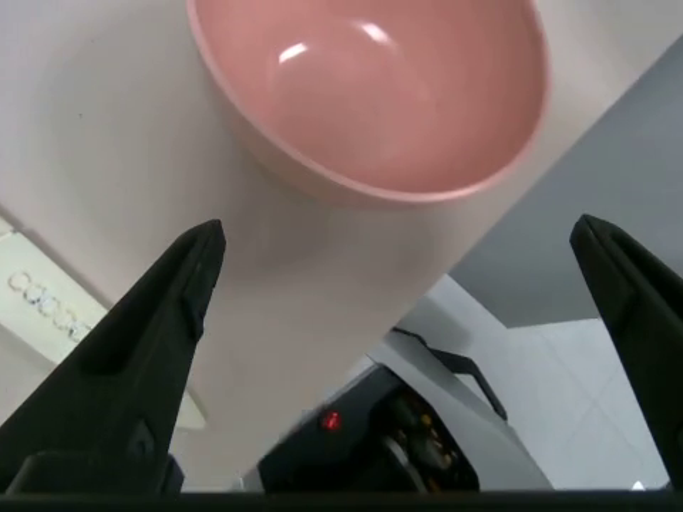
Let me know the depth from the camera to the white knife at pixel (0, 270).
18.2cm.
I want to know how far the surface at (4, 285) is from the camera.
18.1cm.
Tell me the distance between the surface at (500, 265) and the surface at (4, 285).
81.2cm.
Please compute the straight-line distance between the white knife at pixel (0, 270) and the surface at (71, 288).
2.4cm.
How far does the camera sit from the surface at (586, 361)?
116.6cm.
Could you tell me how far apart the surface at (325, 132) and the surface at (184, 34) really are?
8.3cm.
